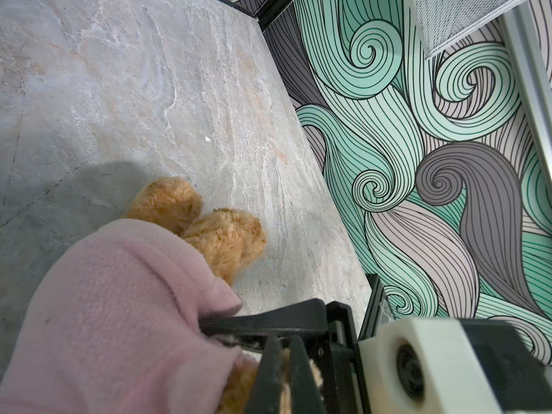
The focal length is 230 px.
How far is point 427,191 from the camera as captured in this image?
1.859ft

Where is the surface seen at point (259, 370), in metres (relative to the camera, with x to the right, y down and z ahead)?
(-0.005, 0.048, 0.071)

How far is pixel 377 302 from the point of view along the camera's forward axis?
0.628 m

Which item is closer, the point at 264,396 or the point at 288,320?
the point at 264,396

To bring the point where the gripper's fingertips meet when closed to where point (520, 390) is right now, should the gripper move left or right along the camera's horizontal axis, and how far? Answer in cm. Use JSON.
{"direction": "right", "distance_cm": 7.7}

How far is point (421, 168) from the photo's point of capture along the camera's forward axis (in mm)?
559

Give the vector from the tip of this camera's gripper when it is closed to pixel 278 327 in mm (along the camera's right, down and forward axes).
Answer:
(1, 12, 41)

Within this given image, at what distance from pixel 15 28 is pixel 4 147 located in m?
0.108

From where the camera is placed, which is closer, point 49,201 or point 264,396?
point 264,396

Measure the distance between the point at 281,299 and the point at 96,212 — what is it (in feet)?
0.839

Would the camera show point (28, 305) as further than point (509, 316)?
No

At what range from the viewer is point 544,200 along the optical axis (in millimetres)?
469

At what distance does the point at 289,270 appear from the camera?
0.387m

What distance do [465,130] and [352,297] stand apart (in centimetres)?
42.2

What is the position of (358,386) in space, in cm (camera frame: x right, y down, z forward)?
(4.8, 9.7, 13.1)

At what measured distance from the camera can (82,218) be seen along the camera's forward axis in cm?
20.2

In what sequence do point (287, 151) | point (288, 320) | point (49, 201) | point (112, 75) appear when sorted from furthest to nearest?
point (287, 151) > point (112, 75) > point (49, 201) > point (288, 320)

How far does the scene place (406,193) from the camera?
23.29 inches

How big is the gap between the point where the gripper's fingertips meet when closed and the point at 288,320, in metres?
0.046

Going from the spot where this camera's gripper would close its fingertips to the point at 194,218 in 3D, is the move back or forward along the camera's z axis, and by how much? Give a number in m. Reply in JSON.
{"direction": "forward", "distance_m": 0.122}

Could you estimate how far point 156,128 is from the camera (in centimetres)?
28.2

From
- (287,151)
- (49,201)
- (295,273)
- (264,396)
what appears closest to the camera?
(264,396)

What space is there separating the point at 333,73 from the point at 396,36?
0.481 feet

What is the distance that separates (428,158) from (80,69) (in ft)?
2.090

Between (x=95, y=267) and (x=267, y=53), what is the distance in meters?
0.582

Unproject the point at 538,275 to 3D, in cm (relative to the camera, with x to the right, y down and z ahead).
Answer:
(58.9, 14.3, 50.7)

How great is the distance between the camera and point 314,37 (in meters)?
0.589
